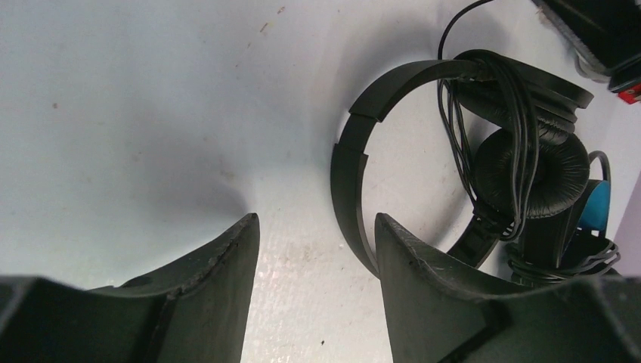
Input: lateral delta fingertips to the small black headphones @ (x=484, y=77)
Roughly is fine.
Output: Right by 9cm.
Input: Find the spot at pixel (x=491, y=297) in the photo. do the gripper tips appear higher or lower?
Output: Higher.
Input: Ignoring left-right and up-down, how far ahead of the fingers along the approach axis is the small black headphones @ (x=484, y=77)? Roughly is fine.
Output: About 8cm.
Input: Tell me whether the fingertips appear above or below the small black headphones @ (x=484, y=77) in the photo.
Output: Below.
